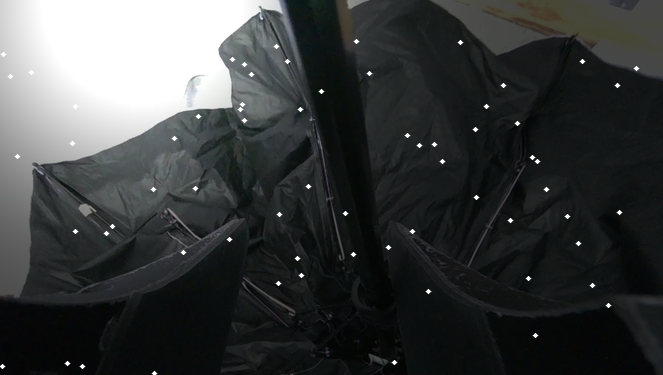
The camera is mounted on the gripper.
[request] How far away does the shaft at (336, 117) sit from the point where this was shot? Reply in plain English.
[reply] The shaft at (336, 117) appears at a camera distance of 6.9 cm.
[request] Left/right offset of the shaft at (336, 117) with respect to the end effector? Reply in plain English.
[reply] The lateral offset of the shaft at (336, 117) from the gripper fingertips is 0.8 cm right.
